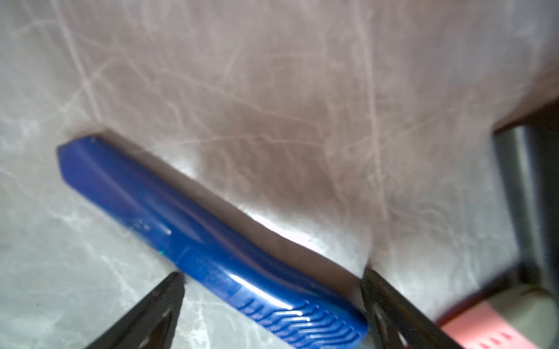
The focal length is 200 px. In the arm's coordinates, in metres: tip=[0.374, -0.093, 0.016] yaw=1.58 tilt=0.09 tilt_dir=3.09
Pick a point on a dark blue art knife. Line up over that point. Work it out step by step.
Dark blue art knife: pixel (194, 230)
Where the gripper would land: (274, 281)
Gap right in the picture ~ -0.031 m
Gap up in the picture ~ 0.034 m
Picture right, in the arm's axes = (cos(yaw), sin(yaw)) = (cos(1.58), sin(1.58)) = (-0.009, 1.000)
Picture up, in the arm's axes = (-sin(yaw), cos(yaw)) = (-1.000, -0.009)
Move = gap right * picture right + gap up * picture up = -0.031 * (-0.009, 1.000) + 0.034 * (-1.000, -0.009) = (-0.034, -0.031) m
Goal = tip + move = (0.374, -0.093) + (-0.034, -0.031) = (0.340, -0.124) m
Distance to move = sqrt((-0.034)**2 + (-0.031)**2) = 0.046 m
Already lined up (within 0.02 m)? 0.046 >= 0.02, so no
